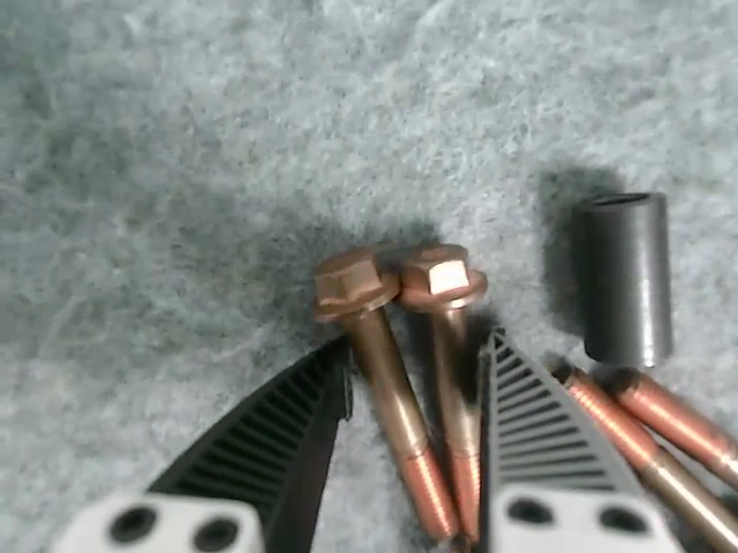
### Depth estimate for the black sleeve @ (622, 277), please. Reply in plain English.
Depth: 10.2cm.

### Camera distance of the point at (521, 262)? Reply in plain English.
About 11.5cm.

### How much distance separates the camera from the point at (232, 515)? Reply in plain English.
That's 7.4cm.

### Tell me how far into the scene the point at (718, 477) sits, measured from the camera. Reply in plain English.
11.9cm from the camera.

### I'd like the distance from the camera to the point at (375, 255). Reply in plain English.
The point at (375, 255) sits about 11.1cm away.

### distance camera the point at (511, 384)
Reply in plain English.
Roughly 10.3cm.

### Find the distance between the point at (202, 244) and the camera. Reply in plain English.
Close to 11.6cm.

